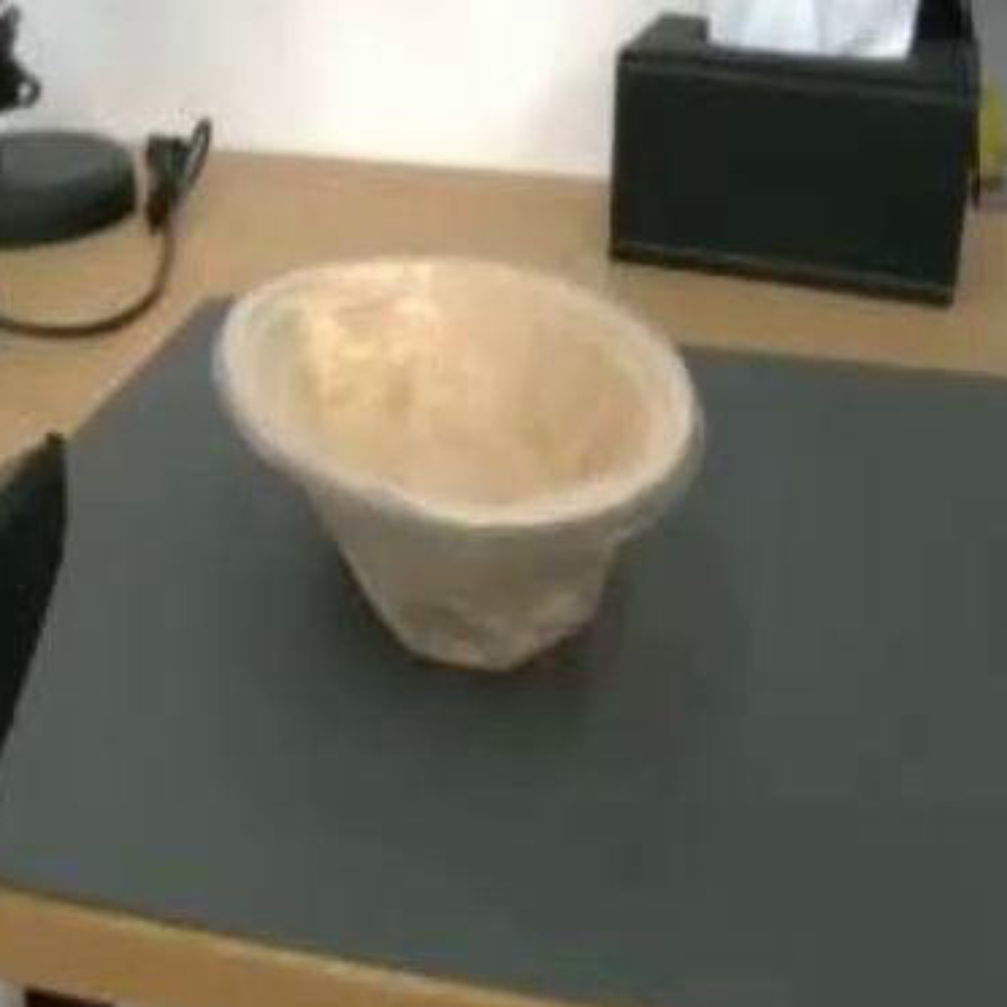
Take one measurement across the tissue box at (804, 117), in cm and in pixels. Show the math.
Actual size ≈ 19.3 cm
Endpoints: (615, 108), (974, 126)
Size in pixels = √((974 - 615)² + (126 - 108)²) = 359 px
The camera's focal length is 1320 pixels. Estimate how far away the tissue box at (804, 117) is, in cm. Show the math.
Distance = focal length × actual size / size in pixels = 1320 × 19.3 / 359 = 71.0 cm
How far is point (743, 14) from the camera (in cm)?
78.4
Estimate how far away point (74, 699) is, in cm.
44.0
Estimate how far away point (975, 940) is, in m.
0.358
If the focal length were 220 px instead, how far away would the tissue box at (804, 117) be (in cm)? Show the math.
Distance = focal length × actual size / size in pixels = 220 × 19.3 / 359 = 11.8 cm
